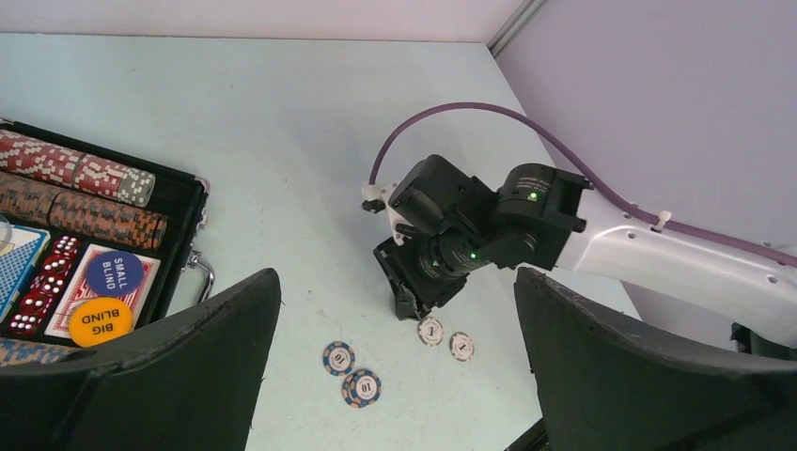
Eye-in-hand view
Compared with the jaws, the round blue SMALL BLIND button near x=115, y=275 is off to the left.
To bring the tool in line with the orange BIG BLIND button near x=101, y=320, nudge it left.
